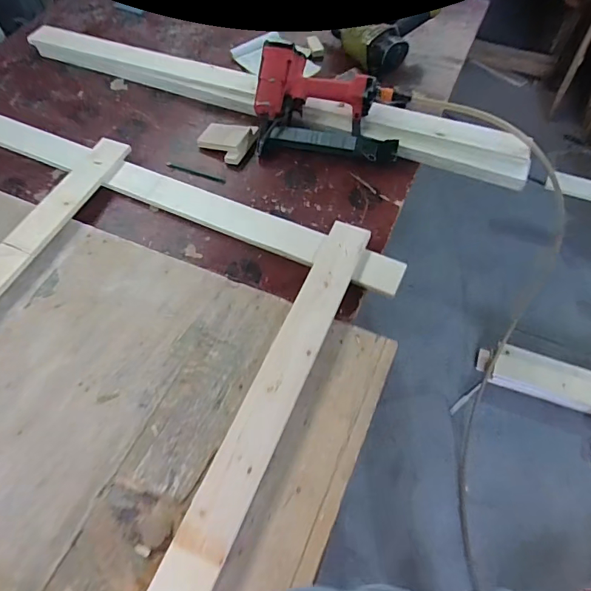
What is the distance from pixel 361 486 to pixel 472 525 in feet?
0.986

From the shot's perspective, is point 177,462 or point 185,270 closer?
point 177,462

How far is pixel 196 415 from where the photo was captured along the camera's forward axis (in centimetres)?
66.0

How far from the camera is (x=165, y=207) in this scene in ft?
2.897

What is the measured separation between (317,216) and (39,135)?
66.8 centimetres

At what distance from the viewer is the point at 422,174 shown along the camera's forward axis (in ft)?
5.140

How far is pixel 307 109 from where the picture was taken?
94.3 cm

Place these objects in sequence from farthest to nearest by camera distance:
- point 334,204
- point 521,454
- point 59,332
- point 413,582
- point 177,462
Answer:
1. point 521,454
2. point 413,582
3. point 334,204
4. point 59,332
5. point 177,462

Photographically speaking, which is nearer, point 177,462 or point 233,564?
point 233,564

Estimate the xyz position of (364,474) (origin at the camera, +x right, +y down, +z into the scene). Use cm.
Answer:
(19.2, 49.8, 119.6)

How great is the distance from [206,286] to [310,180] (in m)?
0.326

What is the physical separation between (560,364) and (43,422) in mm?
1313

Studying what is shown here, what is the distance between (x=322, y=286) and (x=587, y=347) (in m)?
1.183

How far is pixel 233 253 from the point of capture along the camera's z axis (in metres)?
0.819

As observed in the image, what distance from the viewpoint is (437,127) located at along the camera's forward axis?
0.915 meters

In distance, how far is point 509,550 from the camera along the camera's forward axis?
1.110 meters

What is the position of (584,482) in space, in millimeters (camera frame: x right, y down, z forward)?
(785, 509, 1167)

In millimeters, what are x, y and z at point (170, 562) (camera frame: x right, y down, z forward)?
(-155, 329, 530)

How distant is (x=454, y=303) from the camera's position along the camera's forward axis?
58.67 inches

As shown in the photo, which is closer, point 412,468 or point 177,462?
point 177,462

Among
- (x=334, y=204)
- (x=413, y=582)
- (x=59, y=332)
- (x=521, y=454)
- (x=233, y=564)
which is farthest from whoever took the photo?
(x=521, y=454)

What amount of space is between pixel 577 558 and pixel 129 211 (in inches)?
54.02

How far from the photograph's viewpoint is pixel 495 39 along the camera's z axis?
2032 millimetres
